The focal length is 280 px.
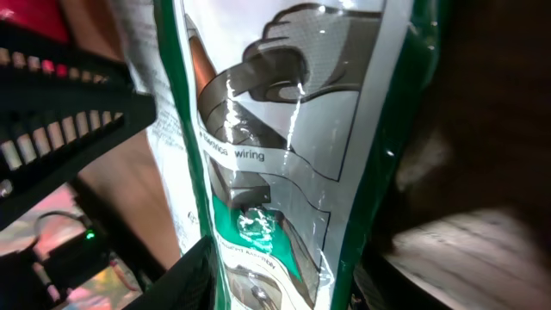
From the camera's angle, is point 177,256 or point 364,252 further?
point 177,256

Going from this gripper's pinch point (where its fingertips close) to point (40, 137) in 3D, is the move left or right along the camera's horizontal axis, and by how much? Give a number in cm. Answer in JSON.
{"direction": "left", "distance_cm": 8.2}

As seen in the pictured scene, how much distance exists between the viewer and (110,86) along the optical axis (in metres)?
0.113

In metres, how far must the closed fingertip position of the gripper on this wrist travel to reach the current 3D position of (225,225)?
0.019

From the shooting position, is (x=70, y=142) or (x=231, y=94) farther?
(x=70, y=142)

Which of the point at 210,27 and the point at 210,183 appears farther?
the point at 210,183

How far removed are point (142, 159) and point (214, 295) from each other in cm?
14.5

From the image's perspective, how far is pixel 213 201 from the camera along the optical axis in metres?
0.092

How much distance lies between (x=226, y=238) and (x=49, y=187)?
0.241 feet

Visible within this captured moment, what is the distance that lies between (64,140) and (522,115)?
136 mm

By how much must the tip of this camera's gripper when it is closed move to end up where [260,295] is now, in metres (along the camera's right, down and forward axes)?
(-0.004, 0.016, 0.005)

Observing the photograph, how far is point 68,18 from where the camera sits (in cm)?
17.9

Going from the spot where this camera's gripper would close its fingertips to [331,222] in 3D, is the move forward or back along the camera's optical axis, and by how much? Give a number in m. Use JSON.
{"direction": "back", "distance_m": 0.019}

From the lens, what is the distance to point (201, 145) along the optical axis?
0.087 m

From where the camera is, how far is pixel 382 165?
6.7cm

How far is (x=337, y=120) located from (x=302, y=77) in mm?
13

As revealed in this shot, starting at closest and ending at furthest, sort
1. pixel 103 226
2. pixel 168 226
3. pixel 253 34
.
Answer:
pixel 253 34 < pixel 168 226 < pixel 103 226

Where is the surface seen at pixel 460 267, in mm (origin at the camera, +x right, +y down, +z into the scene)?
(47, 29, 70)

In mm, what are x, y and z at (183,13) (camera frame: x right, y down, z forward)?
(-23, -37, 72)

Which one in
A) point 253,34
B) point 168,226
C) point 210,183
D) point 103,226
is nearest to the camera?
point 253,34

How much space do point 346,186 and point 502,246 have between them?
0.036 meters

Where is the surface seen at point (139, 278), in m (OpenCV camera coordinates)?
(-0.165, 0.154, 0.342)

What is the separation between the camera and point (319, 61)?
0.197ft

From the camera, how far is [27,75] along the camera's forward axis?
88 millimetres

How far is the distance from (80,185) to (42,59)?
424 mm

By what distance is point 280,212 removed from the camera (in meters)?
0.081

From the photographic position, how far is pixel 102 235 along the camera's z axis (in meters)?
0.388
